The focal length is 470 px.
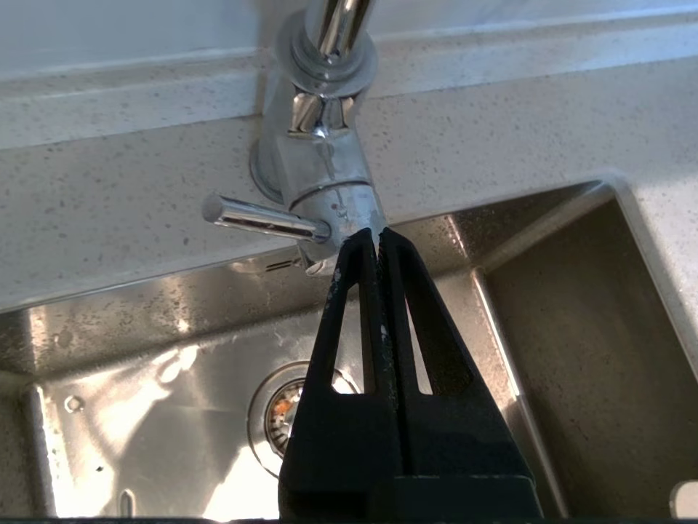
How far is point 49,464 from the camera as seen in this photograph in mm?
395

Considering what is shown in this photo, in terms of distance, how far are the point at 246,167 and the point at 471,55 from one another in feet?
0.58

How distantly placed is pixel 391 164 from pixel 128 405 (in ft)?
1.05

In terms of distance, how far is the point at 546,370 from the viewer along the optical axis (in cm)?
45.4

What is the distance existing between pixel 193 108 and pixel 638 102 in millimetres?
361

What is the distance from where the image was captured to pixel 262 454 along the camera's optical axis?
444 mm

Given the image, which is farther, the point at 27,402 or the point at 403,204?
the point at 27,402

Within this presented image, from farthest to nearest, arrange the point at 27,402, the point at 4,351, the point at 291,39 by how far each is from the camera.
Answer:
the point at 27,402 > the point at 4,351 > the point at 291,39

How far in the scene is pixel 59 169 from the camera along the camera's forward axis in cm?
27.7

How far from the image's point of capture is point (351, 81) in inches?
8.18

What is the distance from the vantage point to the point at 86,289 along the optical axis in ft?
0.86

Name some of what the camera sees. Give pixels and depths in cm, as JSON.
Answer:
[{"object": "faucet", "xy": [324, 156], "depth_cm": 22.8}]

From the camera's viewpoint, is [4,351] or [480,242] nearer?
[4,351]

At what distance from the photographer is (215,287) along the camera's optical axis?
0.32m

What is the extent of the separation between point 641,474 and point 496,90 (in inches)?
13.01

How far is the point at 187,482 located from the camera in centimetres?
42.0

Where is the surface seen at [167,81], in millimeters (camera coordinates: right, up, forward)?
(-105, 104, 269)

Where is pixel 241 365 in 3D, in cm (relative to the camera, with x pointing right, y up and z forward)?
(-10.7, -10.2, 46.1)
